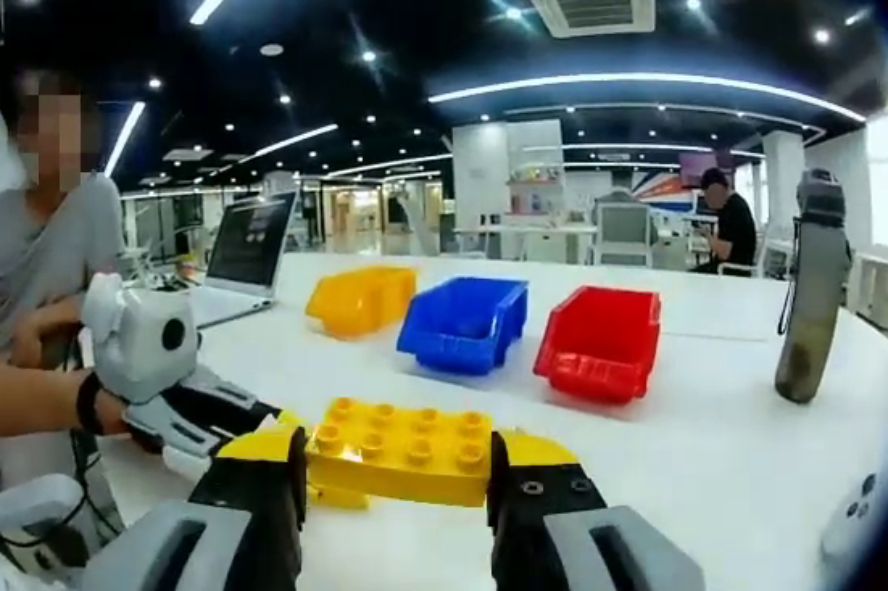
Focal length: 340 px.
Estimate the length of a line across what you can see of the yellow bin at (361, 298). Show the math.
Actual size ~ 18.5 cm
Edges: (307, 314), (414, 291)
Size in pixels = sqrt((414 - 307)**2 + (314 - 291)**2) = 109 px
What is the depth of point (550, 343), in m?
0.298
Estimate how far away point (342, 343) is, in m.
0.477
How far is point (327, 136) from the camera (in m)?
4.912
